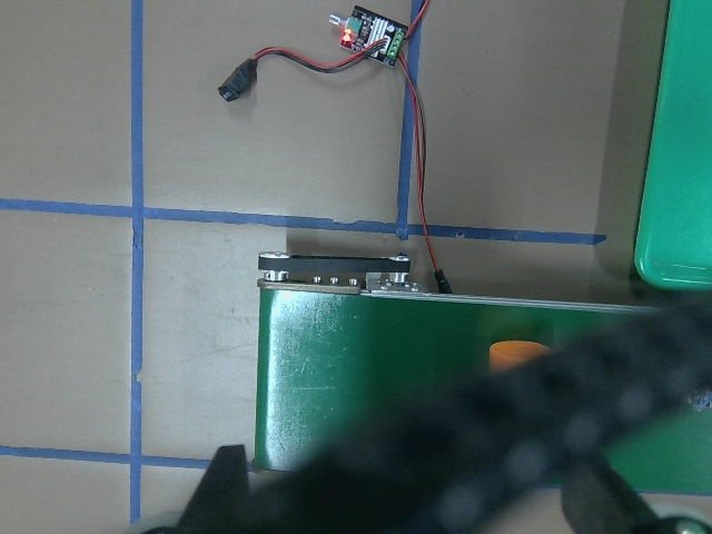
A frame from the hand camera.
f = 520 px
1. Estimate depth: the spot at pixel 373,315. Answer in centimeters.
40.6
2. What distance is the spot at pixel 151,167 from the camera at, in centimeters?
46.2
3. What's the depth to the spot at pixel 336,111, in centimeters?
45.4
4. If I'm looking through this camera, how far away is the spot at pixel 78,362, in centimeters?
48.7
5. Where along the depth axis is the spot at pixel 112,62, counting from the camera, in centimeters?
45.0
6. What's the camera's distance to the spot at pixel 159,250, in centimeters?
47.2
